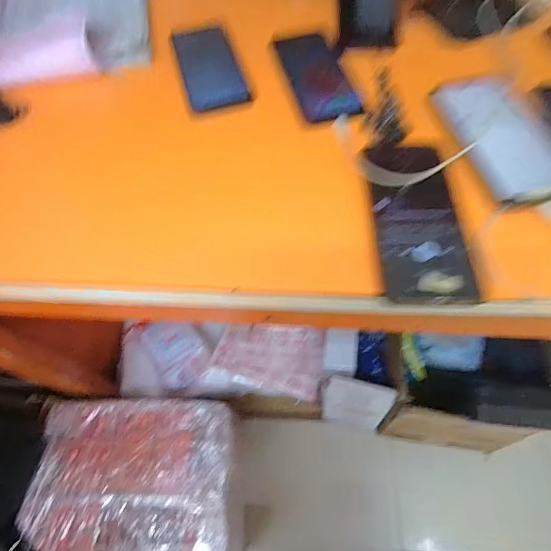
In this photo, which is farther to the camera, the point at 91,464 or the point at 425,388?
the point at 425,388

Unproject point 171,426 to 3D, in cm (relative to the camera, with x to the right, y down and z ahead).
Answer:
(-20.5, 29.7, 70.3)

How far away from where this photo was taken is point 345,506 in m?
0.965

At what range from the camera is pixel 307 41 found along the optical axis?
444mm

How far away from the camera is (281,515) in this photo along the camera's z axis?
945 millimetres

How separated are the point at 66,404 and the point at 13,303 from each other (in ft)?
0.985

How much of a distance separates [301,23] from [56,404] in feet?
2.688

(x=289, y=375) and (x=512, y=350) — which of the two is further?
(x=289, y=375)

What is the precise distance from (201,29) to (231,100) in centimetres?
14.4

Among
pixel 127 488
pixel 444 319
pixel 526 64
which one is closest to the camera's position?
pixel 526 64

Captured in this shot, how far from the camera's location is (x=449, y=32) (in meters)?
0.447

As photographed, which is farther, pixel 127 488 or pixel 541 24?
pixel 127 488

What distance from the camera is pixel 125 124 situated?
48.2 cm

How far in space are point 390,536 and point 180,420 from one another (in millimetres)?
657

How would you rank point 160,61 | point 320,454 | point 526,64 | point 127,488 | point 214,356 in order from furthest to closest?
point 320,454 → point 214,356 → point 127,488 → point 160,61 → point 526,64

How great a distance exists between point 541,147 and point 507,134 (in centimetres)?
3.2

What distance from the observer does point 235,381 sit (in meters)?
0.871

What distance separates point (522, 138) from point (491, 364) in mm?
565

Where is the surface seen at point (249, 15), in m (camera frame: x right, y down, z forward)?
(-0.035, -0.351, 0.483)

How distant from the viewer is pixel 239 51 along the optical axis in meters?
0.443

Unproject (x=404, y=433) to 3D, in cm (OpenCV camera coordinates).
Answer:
(29.1, 35.8, 80.9)

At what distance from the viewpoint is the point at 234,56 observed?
17.34 inches

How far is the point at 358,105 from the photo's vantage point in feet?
1.284
